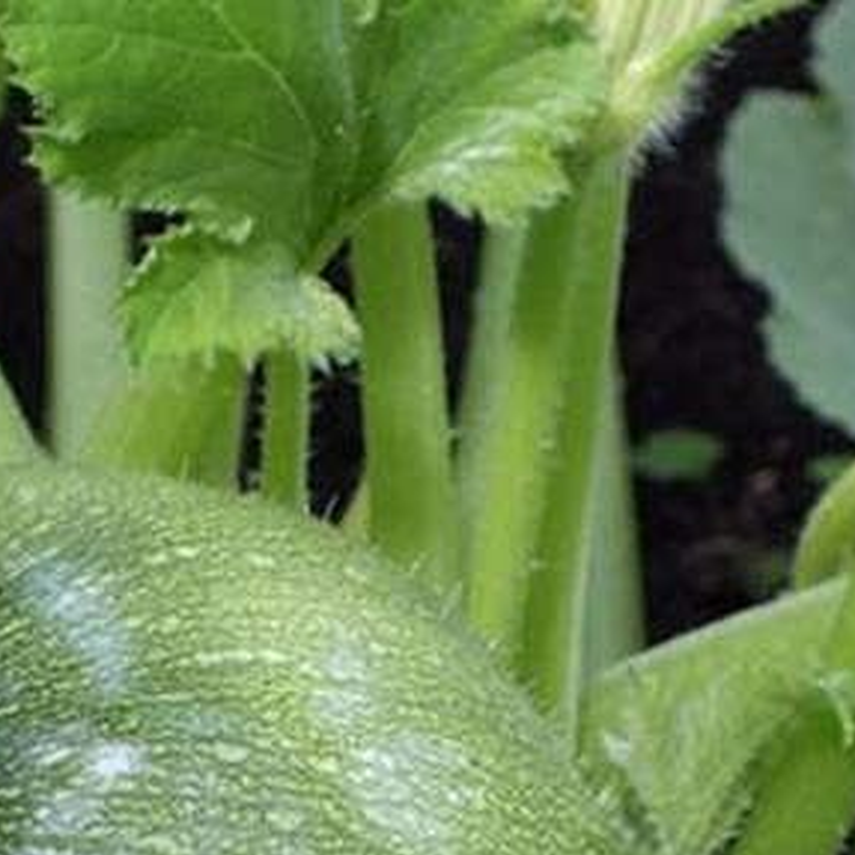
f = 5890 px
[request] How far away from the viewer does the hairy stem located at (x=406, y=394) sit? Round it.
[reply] 0.75 metres
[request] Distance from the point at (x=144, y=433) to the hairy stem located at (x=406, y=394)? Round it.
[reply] 0.04 metres
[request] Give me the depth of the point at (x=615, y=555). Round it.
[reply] 0.98 metres
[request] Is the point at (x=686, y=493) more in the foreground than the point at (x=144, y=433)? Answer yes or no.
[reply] no
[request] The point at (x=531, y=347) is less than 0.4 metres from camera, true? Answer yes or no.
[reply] no
